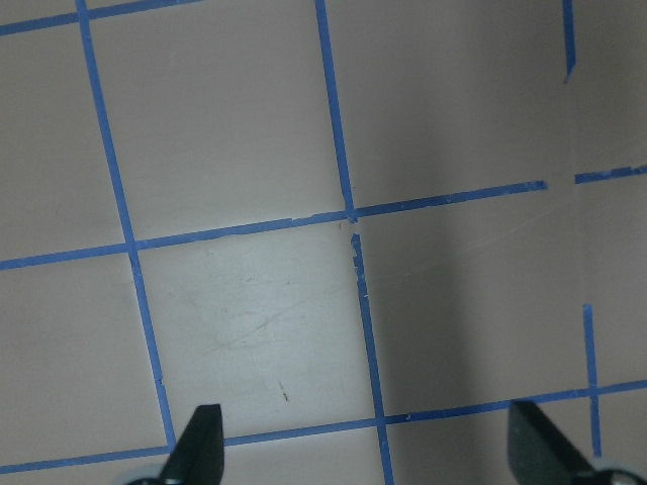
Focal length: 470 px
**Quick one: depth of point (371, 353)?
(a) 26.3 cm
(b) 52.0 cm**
b

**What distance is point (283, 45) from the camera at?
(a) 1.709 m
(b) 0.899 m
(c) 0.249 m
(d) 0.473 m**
d

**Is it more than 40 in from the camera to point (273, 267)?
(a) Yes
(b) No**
b

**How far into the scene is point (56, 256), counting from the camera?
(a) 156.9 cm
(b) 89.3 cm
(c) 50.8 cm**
c

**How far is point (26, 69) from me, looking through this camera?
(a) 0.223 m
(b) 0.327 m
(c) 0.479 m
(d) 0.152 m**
c

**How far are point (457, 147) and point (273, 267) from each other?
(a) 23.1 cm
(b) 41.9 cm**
a

